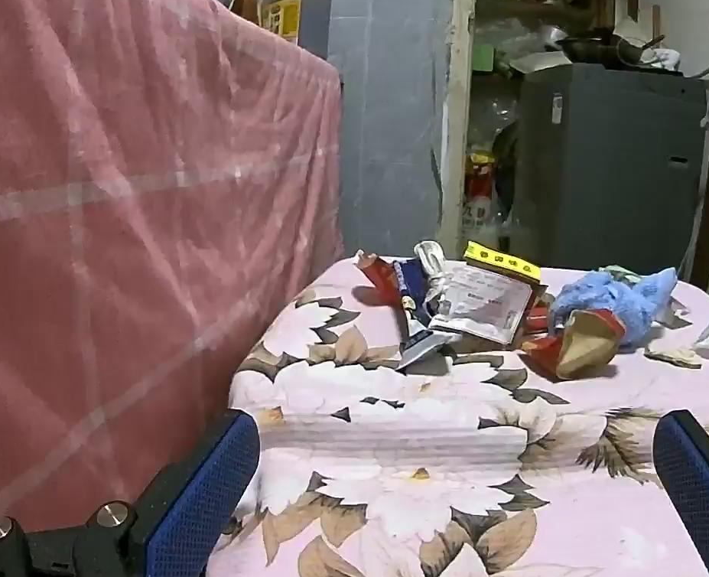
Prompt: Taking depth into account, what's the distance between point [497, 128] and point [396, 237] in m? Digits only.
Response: 1.26

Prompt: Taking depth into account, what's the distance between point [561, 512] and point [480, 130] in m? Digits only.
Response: 1.99

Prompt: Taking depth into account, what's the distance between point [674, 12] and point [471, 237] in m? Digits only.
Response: 1.23

